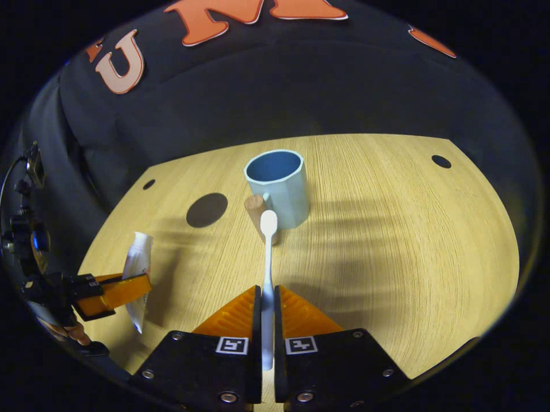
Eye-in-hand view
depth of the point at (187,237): 0.290 m
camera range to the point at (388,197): 0.258 m
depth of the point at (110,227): 0.383 m
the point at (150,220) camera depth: 0.350 m
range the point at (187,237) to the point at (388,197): 0.348 m
